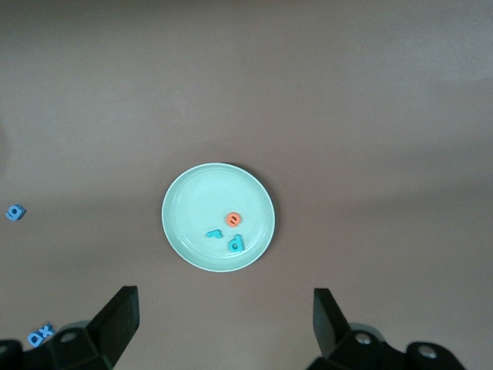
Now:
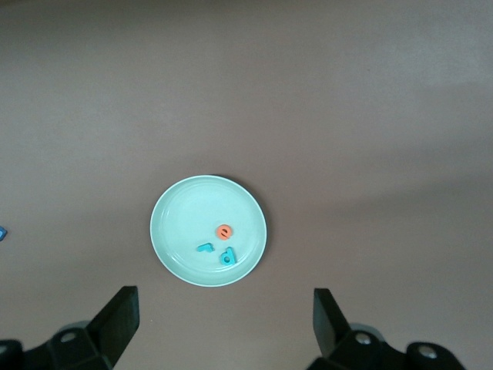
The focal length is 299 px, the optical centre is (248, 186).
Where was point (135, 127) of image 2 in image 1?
[150, 114]
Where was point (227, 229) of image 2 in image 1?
[236, 216]
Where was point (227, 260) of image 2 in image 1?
[235, 247]
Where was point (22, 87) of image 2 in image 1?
[43, 71]
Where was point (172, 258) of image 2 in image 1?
[182, 243]
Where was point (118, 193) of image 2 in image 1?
[131, 177]
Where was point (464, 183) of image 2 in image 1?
[475, 180]
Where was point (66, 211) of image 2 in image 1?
[81, 193]
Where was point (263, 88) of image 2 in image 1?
[278, 79]
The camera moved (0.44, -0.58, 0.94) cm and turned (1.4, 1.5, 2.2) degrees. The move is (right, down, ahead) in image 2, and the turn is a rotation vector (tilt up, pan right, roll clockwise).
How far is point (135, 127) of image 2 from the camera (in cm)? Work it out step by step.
Same point in image 1: (150, 114)
Lens distortion: small
With the camera's turn undone = (150, 114) rotated by (-1.4, -1.5, -2.2) degrees = (139, 125)
Shift in x = 139 - 135 = 4 px, too small to triangulate
Depth by eye ~ 50.1 cm
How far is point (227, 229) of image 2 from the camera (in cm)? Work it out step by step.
Same point in image 1: (236, 216)
Lens distortion: small
With the camera's turn undone = (236, 216) rotated by (-1.4, -1.5, -2.2) degrees = (229, 224)
Shift in y = 224 - 229 = -5 px, too small to triangulate
Depth by eye ~ 51.9 cm
